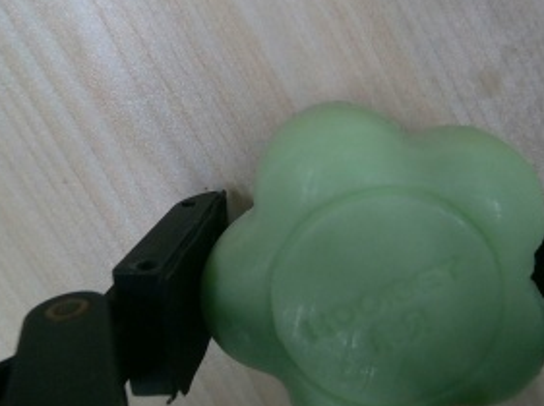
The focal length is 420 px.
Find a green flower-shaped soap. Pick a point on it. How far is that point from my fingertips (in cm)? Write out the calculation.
Where the fingertips would meet: at (355, 219), depth ≈ 11.2 cm
Green flower-shaped soap: at (382, 275), depth ≈ 5.8 cm
Forward = object depth − fingertip depth = 5.8 − 11.2 = -5.4 cm
Right of the fingertips ≈ -0.1 cm
Down from the fingertips ≈ 0.4 cm
Distance = √(forward² + right² + down²) = √((-5.4)² + (-0.1)² + 0.4²) = 5.4 cm
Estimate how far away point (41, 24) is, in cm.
9.3
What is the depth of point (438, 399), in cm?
6.1
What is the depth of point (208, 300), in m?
0.068
